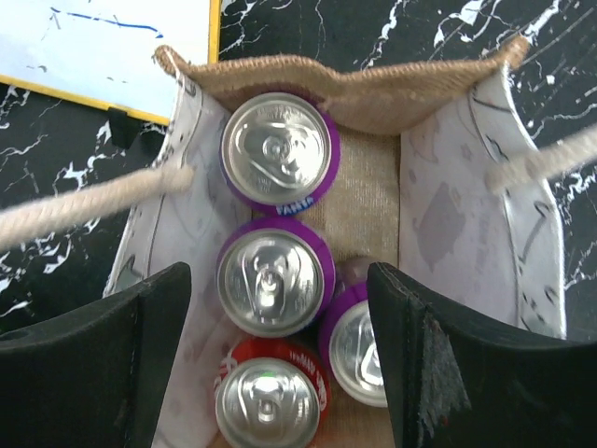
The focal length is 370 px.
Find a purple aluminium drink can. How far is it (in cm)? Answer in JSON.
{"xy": [281, 145], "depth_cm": 17.7}
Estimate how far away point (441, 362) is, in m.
0.079
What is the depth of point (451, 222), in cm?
19.8
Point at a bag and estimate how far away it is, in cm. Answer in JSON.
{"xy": [452, 221], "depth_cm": 19.7}
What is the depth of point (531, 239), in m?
0.143
